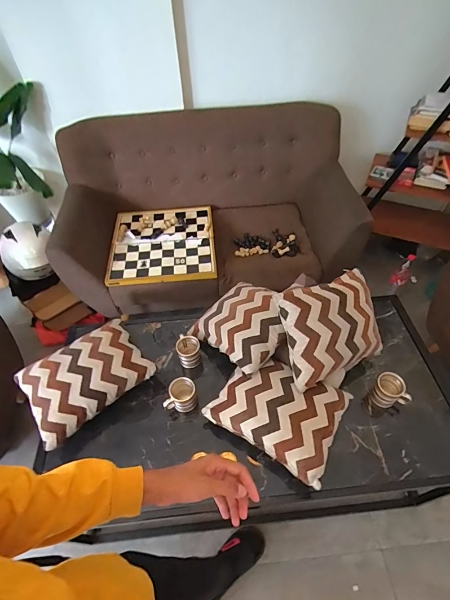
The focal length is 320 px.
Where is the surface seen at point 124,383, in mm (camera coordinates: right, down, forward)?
(-298, 248, 956)

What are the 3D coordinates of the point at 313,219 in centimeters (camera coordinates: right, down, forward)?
(44.8, -40.8, 162.7)

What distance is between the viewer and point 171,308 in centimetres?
158.1

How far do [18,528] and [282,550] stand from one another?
43.77 inches

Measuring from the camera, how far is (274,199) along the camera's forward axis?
1.702 meters

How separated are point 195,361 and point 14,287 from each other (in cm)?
116.7

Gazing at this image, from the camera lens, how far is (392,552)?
3.745 feet

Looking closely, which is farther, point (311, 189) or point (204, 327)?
point (311, 189)

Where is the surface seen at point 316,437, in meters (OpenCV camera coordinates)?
(0.231, 0.348, 0.817)

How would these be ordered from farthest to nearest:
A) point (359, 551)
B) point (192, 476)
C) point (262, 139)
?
point (262, 139) > point (359, 551) > point (192, 476)

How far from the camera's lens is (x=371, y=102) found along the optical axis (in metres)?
1.737

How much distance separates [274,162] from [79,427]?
1403mm

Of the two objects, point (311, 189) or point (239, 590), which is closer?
point (239, 590)

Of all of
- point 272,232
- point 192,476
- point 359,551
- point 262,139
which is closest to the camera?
point 192,476

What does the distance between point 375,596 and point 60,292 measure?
1803mm

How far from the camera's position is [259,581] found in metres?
1.119

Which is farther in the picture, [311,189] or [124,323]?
[311,189]

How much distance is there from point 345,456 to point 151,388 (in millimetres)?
609

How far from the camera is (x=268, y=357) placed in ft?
3.093

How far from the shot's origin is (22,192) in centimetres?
173.7

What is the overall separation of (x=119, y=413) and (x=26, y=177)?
1348 millimetres

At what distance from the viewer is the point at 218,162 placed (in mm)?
1567

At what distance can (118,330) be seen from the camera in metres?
1.062
